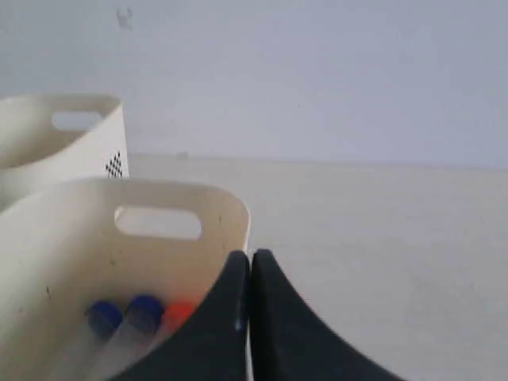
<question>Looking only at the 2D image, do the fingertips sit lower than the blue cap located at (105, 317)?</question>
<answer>no</answer>
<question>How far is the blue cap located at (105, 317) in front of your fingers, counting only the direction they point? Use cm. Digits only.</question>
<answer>19.4</answer>
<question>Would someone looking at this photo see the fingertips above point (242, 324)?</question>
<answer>yes</answer>
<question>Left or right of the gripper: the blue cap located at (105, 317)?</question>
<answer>left</answer>
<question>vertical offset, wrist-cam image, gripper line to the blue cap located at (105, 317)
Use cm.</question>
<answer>17.7 down</answer>
